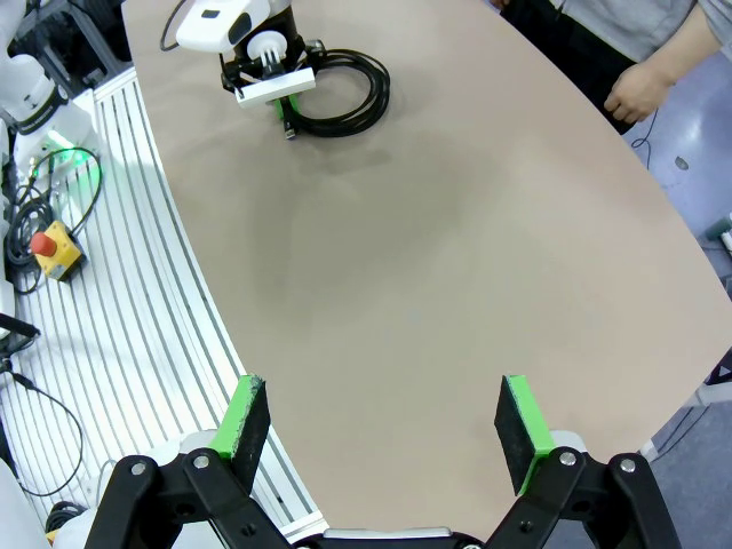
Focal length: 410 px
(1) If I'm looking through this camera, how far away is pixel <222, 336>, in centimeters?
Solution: ~58.7 cm
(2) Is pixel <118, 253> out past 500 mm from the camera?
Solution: yes
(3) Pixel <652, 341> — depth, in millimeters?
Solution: ~421 mm
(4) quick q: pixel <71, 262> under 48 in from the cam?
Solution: yes
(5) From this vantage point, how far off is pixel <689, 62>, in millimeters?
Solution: ~448 mm
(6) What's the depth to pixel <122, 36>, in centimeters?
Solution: ~150.6 cm
